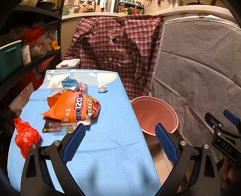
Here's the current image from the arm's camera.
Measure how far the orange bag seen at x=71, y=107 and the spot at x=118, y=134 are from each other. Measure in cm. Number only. 15.7
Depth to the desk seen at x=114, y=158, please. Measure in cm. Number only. 17.9
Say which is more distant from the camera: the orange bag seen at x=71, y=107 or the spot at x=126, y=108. spot at x=126, y=108
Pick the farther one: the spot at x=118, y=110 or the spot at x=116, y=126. spot at x=118, y=110
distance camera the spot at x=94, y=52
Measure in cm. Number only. 76.9
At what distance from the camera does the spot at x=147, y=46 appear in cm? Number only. 52.9
